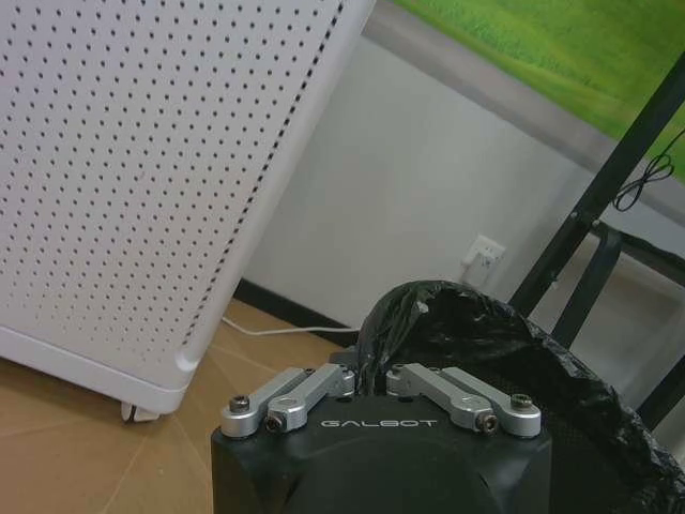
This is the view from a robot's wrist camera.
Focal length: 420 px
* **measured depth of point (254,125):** 456 mm.
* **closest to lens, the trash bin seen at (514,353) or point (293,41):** The trash bin seen at (514,353).
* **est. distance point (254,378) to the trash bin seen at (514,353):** 649 mm.
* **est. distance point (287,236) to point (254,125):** 594 mm.
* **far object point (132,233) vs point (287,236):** Point (287,236).
